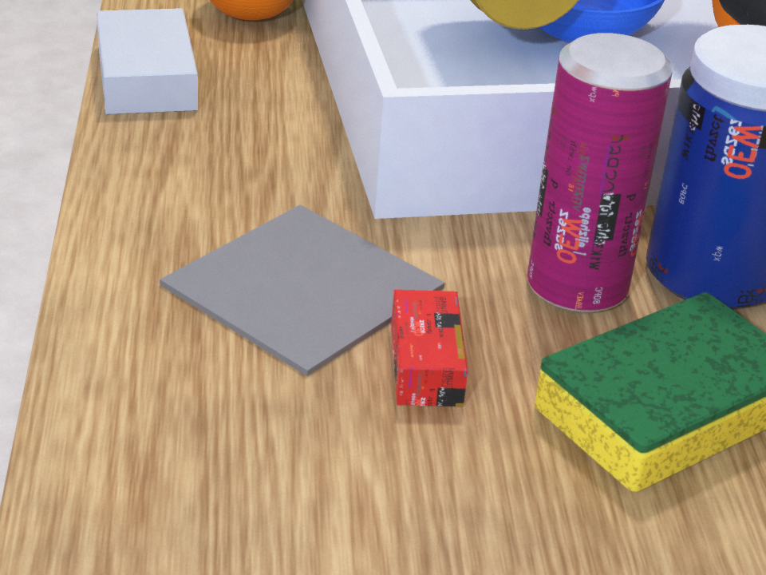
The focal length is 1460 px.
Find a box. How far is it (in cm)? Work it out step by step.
Pixel: (428, 348)
Opposite edges: (392, 350), (463, 345)
Apparent span = sqrt((463 - 392)**2 + (350 - 345)**2) = 71 px
True span ~ 3.3 cm
Depth = focal length * true span / apparent span = 1460 * 3.3 / 71 = 67.9 cm
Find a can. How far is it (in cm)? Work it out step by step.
Pixel: (597, 170)
Opposite edges: (567, 311), (621, 34)
Apparent span = sqrt((621 - 567)**2 + (311 - 34)**2) = 282 px
True span ~ 14.0 cm
Depth = focal length * true span / apparent span = 1460 * 14.0 / 282 = 72.5 cm
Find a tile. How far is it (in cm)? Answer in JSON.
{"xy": [299, 287], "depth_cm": 73.8}
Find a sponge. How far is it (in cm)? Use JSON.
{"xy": [659, 390], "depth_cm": 64.8}
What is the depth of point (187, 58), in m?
0.886
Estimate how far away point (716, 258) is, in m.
0.729
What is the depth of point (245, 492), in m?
0.621
